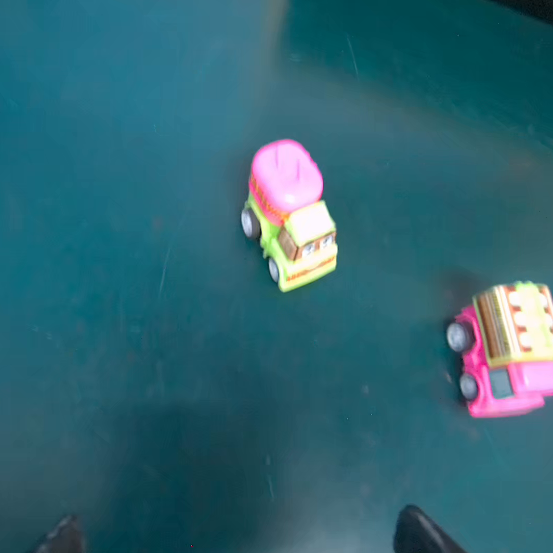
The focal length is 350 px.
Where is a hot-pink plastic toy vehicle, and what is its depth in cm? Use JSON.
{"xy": [504, 334], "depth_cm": 14.2}
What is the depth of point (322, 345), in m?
0.16
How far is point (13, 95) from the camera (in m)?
0.16
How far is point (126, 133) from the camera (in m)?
0.17
